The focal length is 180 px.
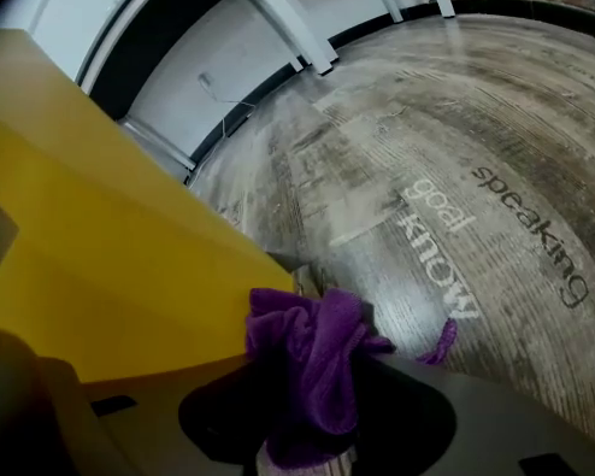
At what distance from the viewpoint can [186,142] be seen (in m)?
1.314

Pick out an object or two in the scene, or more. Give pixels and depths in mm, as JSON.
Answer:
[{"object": "bunched purple cloth", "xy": [295, 318], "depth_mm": 102}]

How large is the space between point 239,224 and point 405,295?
0.265 metres

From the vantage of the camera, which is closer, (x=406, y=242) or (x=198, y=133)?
(x=406, y=242)

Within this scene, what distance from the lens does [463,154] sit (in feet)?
0.382

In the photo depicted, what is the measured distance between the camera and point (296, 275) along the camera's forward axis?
0.544ft

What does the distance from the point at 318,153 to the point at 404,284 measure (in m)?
0.219

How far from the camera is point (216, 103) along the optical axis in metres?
1.147

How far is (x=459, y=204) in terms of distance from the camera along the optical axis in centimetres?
10.3

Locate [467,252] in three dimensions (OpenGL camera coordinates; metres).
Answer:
(0.107, -0.006, -0.086)

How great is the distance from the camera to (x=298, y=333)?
9.7cm

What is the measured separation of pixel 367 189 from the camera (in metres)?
0.164

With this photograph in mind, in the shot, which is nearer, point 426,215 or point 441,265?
point 441,265

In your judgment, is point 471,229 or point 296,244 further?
point 296,244

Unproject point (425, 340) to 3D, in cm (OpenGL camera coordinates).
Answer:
(7.3, -5.8, -7.9)

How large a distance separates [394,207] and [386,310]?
83 millimetres

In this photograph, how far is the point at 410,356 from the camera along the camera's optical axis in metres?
0.080

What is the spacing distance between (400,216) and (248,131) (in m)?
0.764
